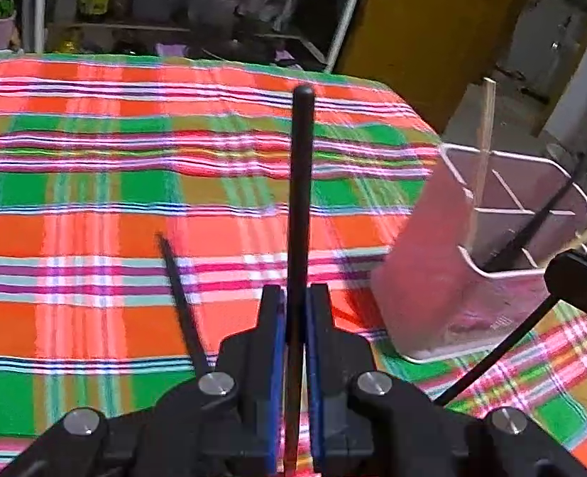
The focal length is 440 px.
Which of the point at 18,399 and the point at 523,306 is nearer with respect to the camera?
the point at 18,399

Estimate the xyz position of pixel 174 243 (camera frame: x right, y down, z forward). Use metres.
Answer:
(-0.094, 0.005, 0.341)

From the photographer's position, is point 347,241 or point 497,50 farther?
point 497,50

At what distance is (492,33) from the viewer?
5.909 feet

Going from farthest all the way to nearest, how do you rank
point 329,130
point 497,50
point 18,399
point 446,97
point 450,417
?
point 497,50
point 446,97
point 329,130
point 18,399
point 450,417

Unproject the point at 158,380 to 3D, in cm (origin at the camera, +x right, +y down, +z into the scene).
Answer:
(-8.6, 9.4, 26.4)

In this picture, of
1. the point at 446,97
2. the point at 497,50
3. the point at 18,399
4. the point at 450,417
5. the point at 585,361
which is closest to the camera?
the point at 450,417

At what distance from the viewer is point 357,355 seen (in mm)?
93

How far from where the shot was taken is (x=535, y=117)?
3.067m

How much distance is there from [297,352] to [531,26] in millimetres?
3990

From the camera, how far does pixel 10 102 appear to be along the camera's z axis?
40.4cm

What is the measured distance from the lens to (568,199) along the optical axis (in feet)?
1.073

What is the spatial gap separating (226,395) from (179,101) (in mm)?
479

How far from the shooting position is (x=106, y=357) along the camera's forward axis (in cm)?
26.2

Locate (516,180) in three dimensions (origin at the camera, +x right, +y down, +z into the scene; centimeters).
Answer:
(18.9, -4.5, 33.5)

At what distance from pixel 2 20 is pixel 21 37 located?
0.089 m

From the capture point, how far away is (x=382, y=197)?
0.463 meters

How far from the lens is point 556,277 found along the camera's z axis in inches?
6.34

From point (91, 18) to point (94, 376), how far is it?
1.439 meters

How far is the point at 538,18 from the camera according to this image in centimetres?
299.1

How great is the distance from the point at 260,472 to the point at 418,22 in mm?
1836

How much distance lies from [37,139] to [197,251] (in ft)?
0.660

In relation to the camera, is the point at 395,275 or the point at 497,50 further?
the point at 497,50
